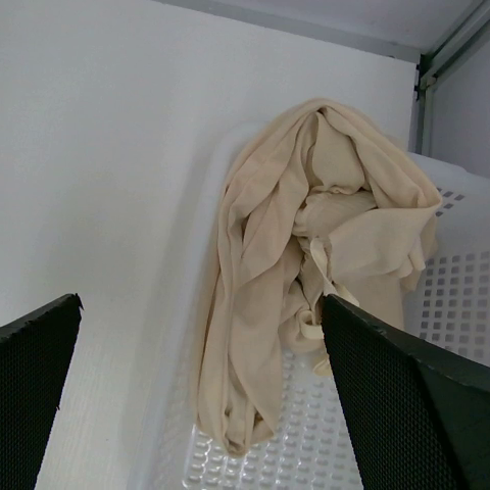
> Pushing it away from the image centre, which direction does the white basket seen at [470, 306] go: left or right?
right
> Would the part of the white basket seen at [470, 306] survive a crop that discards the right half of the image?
no
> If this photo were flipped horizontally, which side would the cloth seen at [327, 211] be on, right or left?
left
